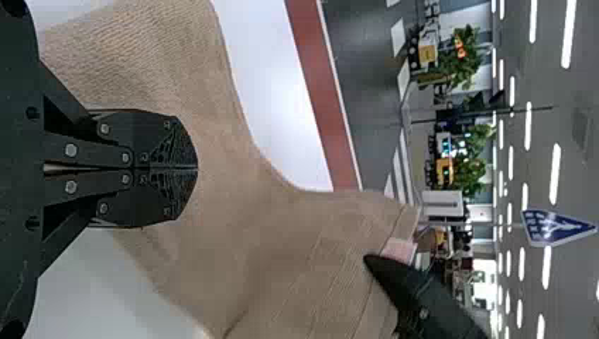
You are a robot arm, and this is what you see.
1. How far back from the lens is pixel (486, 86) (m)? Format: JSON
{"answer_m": 10.29}
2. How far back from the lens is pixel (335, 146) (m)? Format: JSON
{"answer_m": 2.91}
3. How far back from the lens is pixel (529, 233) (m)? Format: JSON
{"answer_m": 2.67}
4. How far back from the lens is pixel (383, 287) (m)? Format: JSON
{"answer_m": 0.22}
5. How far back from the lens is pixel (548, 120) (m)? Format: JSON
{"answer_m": 5.87}
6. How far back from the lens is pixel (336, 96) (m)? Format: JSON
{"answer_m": 3.02}
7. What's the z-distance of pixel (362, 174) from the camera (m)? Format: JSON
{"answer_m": 3.67}
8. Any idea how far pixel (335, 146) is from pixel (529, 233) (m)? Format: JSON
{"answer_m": 1.87}
